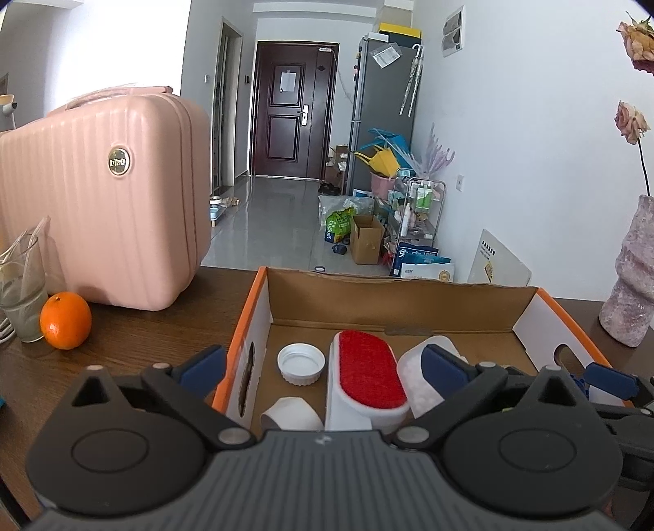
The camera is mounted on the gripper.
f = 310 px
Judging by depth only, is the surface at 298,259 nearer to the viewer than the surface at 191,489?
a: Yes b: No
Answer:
b
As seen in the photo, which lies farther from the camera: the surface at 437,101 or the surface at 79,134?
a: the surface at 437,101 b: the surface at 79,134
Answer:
a
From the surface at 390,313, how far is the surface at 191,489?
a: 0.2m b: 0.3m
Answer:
b
